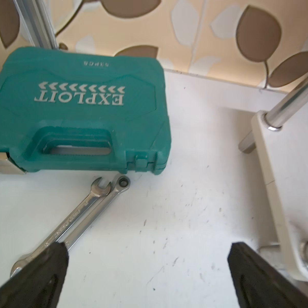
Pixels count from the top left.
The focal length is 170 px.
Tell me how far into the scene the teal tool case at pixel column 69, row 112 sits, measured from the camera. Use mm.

222 millimetres

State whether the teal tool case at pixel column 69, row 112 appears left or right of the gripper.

left

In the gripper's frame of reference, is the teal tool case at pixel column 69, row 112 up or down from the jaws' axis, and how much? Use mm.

32 millimetres up

